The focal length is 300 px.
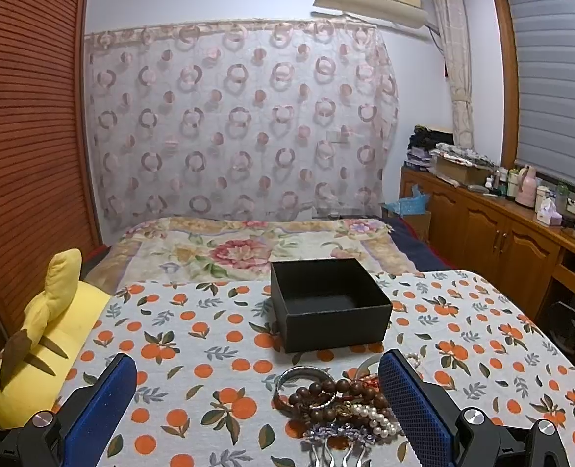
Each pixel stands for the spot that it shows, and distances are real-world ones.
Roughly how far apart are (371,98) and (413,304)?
2.05 meters

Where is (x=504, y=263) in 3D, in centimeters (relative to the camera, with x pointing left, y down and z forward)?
(-116.7, 11.6, 130.7)

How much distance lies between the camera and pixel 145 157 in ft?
6.44

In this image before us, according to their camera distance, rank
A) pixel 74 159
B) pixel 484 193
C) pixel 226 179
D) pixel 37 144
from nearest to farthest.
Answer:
pixel 37 144
pixel 74 159
pixel 484 193
pixel 226 179

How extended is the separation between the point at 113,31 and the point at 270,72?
1.22 metres

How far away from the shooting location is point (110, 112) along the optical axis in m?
1.79

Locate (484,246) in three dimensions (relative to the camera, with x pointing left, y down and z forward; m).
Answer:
(-1.129, 0.039, 1.463)

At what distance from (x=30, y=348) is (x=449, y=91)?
9.625ft

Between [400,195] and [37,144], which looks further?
[400,195]

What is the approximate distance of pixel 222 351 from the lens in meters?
0.32

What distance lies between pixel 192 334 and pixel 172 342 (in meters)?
0.03

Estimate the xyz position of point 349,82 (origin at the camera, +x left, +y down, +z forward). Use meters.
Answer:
(-0.476, -1.131, 2.023)

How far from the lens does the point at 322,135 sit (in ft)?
7.05

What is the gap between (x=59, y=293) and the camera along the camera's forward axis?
440 mm

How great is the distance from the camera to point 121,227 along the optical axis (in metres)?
2.09

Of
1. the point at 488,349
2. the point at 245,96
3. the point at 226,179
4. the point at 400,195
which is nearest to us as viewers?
the point at 488,349

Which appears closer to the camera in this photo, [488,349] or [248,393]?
[248,393]

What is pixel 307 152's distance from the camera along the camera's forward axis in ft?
7.14

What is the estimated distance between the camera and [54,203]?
827 millimetres

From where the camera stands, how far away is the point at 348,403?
243mm

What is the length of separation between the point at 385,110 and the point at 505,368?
2.20m

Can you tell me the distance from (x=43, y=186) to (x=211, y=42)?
1.60 m

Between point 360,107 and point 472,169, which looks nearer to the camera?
point 472,169
